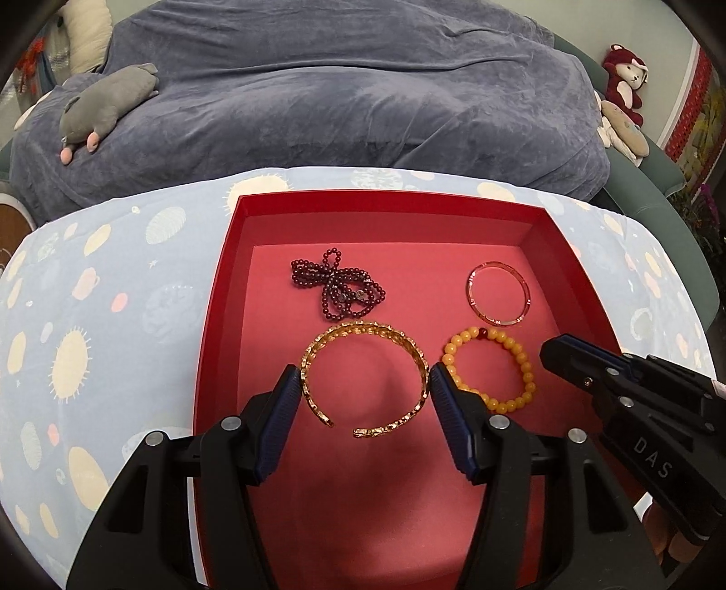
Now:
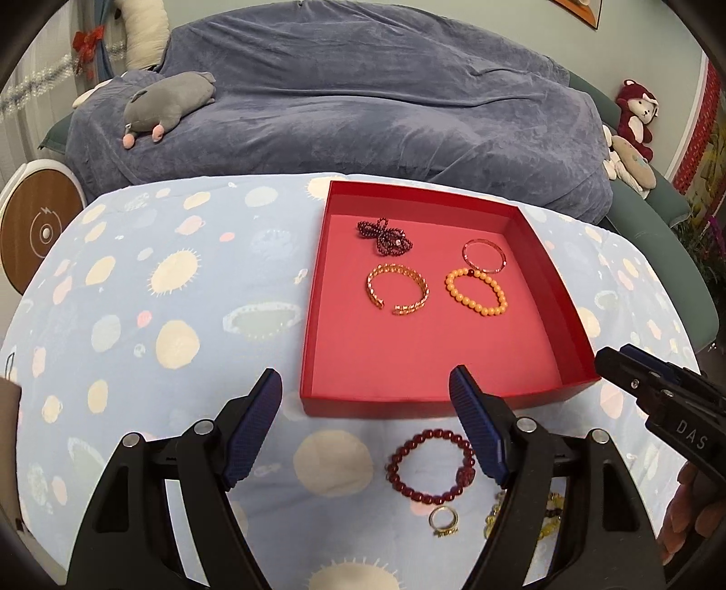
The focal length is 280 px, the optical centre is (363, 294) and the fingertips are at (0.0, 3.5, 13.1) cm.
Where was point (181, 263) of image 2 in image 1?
[73, 352]
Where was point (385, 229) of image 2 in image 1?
[338, 270]
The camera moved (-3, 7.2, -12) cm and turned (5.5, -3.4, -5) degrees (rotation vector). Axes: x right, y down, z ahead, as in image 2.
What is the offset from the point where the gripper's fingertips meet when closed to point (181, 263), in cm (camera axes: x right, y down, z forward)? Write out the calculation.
Match in image 1: (73, 352)
Lens distortion: too large to triangulate
Estimated depth ≈ 25.9 cm
Right of the camera ≈ -20.1 cm
Down from the camera ≈ -3.5 cm
Offset = (right, down, depth) - fingertips = (-20.1, -3.5, 25.9) - (0.0, 3.5, 13.1) = (-20.1, -7.0, 12.8) cm
Between the fingers? no
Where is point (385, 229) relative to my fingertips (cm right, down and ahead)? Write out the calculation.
Match in image 1: (338, 270)
Lens distortion: small
Without the rotation = (338, 270) rotated by (-5.5, 3.4, 5) degrees = (356, 296)
Disparity in y = 296 - 229 = 67 px
Pixels from centre = 296 - 294 = 2 px
Depth = (focal length × move down - pixels from centre × move ahead) / disparity = (280 × 7.2 - 2 × (-12)) / 67 = (2016 - (-24)) / 67 = 2040 / 67 = 30.4 cm
Right of the camera ≈ 2.5 cm
Down from the camera ≈ -7.3 cm
Offset = (right, down, depth) - fingertips = (2.5, -7.3, 30.4) - (0.0, 3.5, 13.1) = (2.5, -10.8, 17.3) cm
Between the fingers? no
